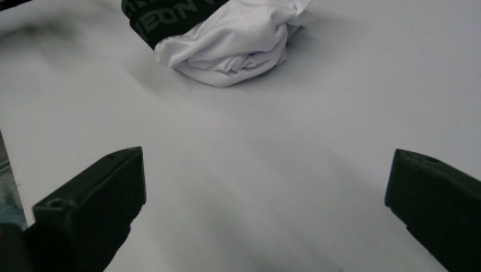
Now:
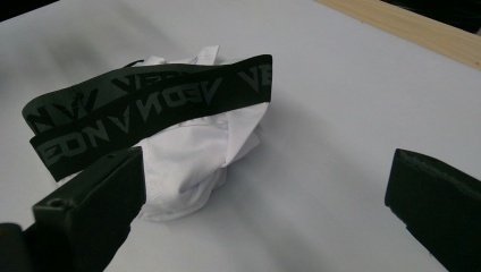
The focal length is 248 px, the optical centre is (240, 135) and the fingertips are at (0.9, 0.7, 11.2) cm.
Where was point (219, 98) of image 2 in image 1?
out of view
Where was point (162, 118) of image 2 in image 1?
out of view
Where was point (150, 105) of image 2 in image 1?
out of view
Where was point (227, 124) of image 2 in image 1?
out of view
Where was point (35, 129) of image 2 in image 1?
[135, 6]
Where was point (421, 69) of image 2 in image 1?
out of view
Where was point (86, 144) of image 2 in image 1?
[177, 17]
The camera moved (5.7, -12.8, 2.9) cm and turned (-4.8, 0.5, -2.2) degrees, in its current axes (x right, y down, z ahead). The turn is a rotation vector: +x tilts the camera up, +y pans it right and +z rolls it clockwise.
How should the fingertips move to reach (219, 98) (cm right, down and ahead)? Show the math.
Same point in image 1: out of view, so can't triangulate
Estimated depth ≈ 19.6 cm
Right of the camera = (x - centre x) * depth / focal length = (219 - 240) * 19.6 / 248 = -1.7 cm
Down from the camera = (y - centre y) * depth / focal length = (98 - 135) * 19.6 / 248 = -2.9 cm
From the fingertips = (right, down, depth) - fingertips = (-1.7, -2.9, 19.6) - (0.9, 0.7, 11.2) = (-2.6, -3.6, 8.4) cm
Is that point where the fingertips would close? no
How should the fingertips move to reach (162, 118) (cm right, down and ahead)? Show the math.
Same point in image 1: out of view, so can't triangulate
Estimated depth ≈ 17.1 cm
Right of the camera = (x - centre x) * depth / focal length = (162 - 240) * 17.1 / 248 = -5.4 cm
Down from the camera = (y - centre y) * depth / focal length = (118 - 135) * 17.1 / 248 = -1.2 cm
From the fingertips = (right, down, depth) - fingertips = (-5.4, -1.2, 17.1) - (0.9, 0.7, 11.2) = (-6.3, -1.9, 5.9) cm
Is that point where the fingertips would close? no
